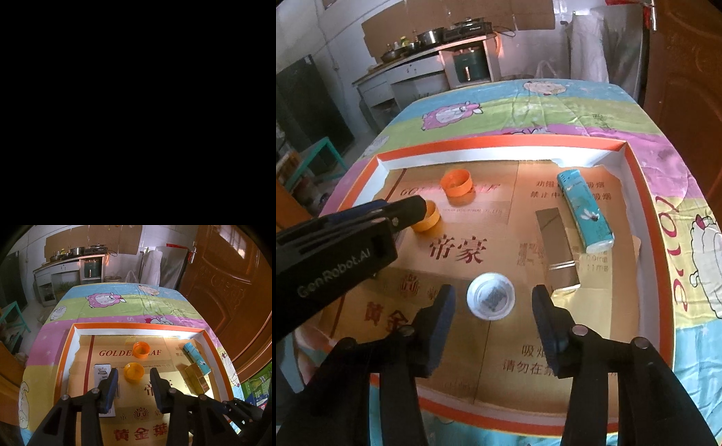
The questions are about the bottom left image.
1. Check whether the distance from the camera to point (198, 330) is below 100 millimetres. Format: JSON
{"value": false}
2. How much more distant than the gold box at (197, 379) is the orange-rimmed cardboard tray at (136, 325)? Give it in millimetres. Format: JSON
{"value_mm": 47}
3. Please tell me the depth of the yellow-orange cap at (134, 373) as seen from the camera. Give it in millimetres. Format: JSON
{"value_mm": 153}
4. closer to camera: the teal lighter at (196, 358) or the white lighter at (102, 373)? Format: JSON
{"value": "white lighter"}
